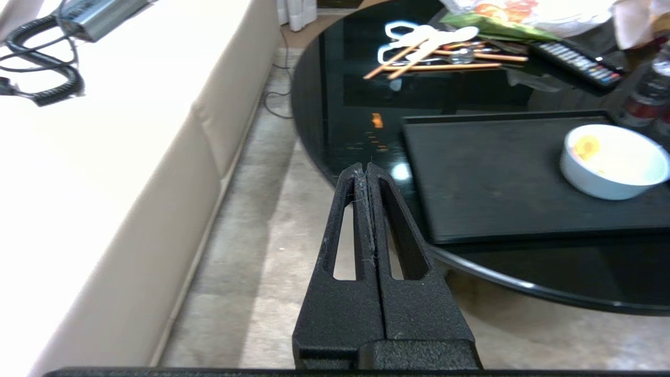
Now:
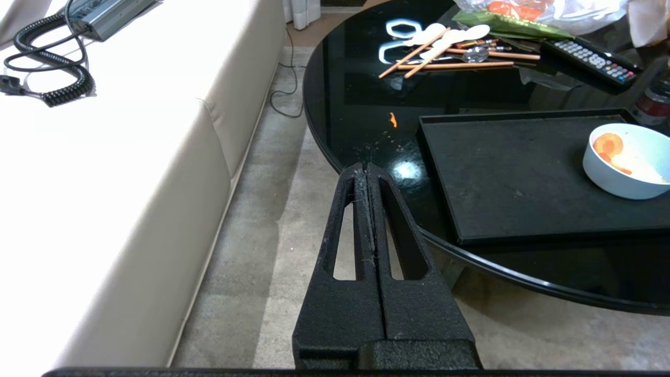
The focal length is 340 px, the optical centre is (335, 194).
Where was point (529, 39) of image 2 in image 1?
[516, 41]
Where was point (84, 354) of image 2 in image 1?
[64, 353]
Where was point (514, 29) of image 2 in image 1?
[500, 31]
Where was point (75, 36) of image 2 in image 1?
[66, 37]
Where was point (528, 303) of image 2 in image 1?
[516, 305]
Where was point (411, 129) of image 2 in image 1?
[396, 130]
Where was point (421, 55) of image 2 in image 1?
[407, 57]
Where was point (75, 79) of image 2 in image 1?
[65, 80]
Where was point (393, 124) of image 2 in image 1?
[377, 125]
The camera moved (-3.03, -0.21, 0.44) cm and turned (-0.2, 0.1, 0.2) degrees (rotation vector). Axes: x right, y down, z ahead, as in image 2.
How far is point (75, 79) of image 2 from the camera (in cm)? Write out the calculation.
Same point in image 1: (65, 80)
Lens distortion: small
With the camera's turn undone = (65, 80) rotated by (0.2, -0.1, -0.2) degrees = (63, 79)
Parallax in x = 63 − 75 = -12 px
Pixels from centre = 63 − 335 = -272 px
Depth = (focal length × move right − pixels from centre × move ahead) ÷ parallax = (340 × (-3.03) − (-272) × 0.44) ÷ (-12) = (-1030.2 − (-119.68)) ÷ (-12) = -910.52 ÷ (-12) = 75.9 cm
